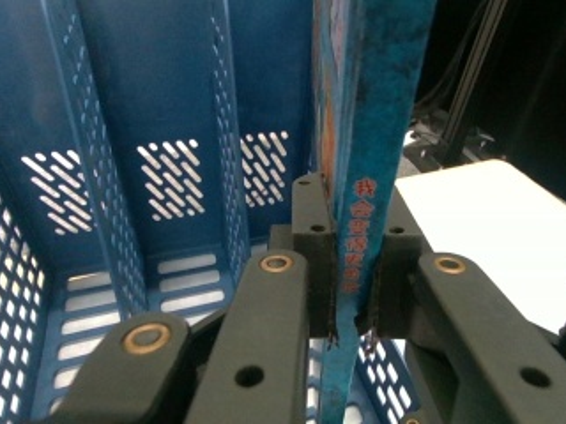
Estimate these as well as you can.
The 3D distance between the blue perforated crate at pixel <144, 177> and the blue picture book at pixel <375, 115> comes to 0.317m.
The blue picture book at pixel <375, 115> is at a depth of 0.062m.
The blue perforated crate at pixel <144, 177> has a depth from the camera of 0.348m.
Of point <526, 82> and point <7, 306>, the camera is farther from point <526, 82>.
Along the camera's viewing axis, point <142, 295> is 0.344m out.
Of point <402, 262> and point <85, 53>, the camera is farther from point <85, 53>.
Point <181, 265> sits 0.406m from the camera.
The segment joining point <328, 318> and point <85, 53> has a length of 0.249m.
